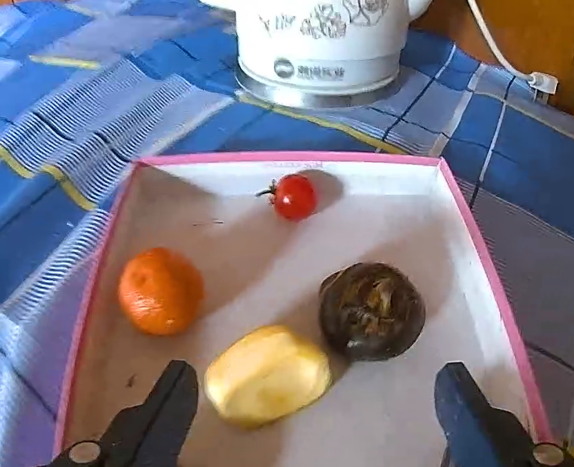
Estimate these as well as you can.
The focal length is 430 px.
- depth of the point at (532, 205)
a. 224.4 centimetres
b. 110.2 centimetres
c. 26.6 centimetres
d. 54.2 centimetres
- c. 26.6 centimetres
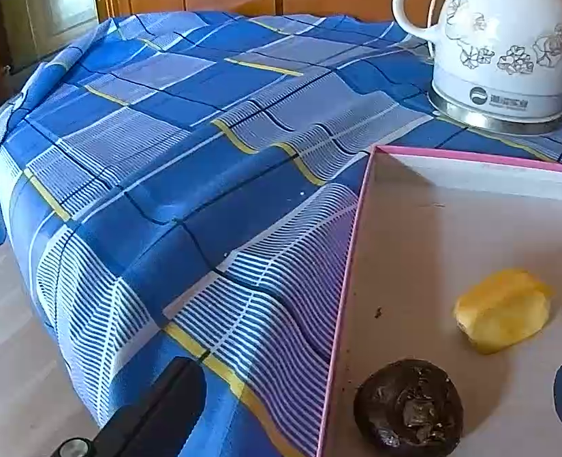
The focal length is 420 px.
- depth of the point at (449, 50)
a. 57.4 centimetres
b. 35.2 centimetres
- b. 35.2 centimetres
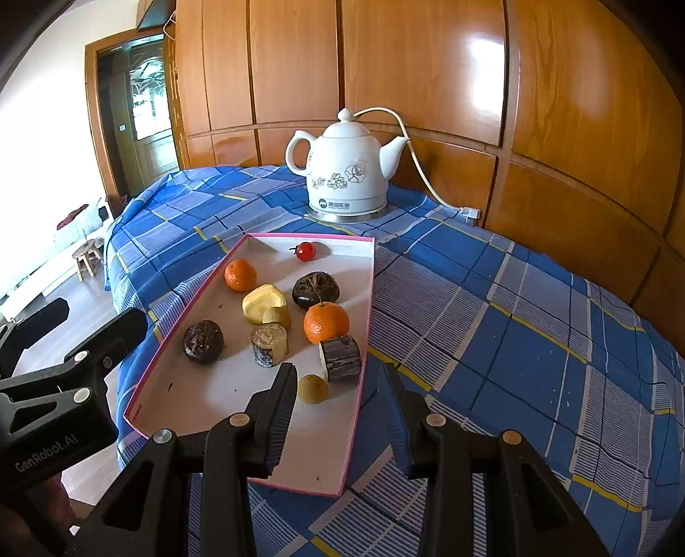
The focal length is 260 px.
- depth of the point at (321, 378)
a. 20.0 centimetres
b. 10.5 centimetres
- a. 20.0 centimetres
